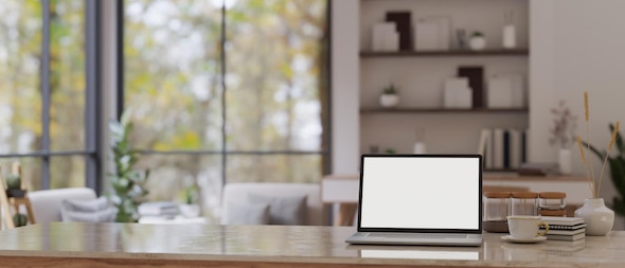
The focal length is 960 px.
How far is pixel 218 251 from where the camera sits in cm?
294

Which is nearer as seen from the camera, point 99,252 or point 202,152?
point 99,252

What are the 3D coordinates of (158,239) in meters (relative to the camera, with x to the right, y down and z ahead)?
(-0.52, 0.36, 3.26)

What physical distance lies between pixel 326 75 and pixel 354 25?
1.87 ft

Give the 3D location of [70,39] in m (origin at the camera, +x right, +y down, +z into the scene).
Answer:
(-2.03, -0.79, 8.07)

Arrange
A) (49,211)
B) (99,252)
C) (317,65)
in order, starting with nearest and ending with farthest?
1. (99,252)
2. (49,211)
3. (317,65)

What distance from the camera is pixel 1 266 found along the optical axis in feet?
9.89

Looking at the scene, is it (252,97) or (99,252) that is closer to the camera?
(99,252)

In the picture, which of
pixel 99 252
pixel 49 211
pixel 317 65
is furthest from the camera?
pixel 317 65

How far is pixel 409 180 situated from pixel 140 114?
5579 millimetres

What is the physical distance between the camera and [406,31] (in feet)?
25.6

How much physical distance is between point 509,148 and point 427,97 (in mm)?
781

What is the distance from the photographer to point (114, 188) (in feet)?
26.4

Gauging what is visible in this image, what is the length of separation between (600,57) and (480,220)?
4830 millimetres

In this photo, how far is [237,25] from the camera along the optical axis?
8261mm

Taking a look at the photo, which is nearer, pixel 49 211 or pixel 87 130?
pixel 49 211

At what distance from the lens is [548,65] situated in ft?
24.7

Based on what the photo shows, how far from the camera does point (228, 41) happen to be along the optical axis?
8292mm

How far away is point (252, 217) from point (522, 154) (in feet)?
7.26

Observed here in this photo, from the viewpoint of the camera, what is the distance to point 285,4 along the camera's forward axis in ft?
26.7

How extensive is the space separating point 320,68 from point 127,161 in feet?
5.92

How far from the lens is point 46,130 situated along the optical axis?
773 cm

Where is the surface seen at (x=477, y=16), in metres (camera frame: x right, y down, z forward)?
(1.34, -0.95, 7.81)
